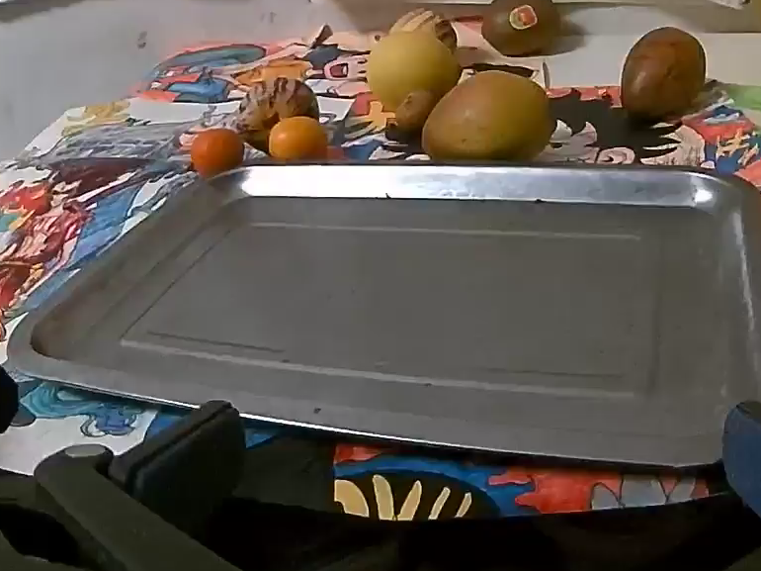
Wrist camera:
**Question:** Is the big yellow-brown mango under 5 cm wide?
**Answer:** no

**Question:** In the frame, is the brown fruit @ x=662, y=72 to the right or to the left of the sticker?
**Answer:** right

**Question:** In relation to the big yellow-brown mango, is the brown fruit @ x=662, y=72 right or left in the image?
**Answer:** right

**Question:** Horizontal direction for moving the brown fruit @ x=662, y=72 to the round yellow fruit @ x=413, y=66? (left/right)
**Answer:** left

**Question:** Up or down in the image: which way must the big yellow-brown mango move to reach the sticker?
**Answer:** up

**Question:** If a person carried the sticker to the big yellow-brown mango, would they be moving it farther from the camera or closer to the camera?
**Answer:** closer

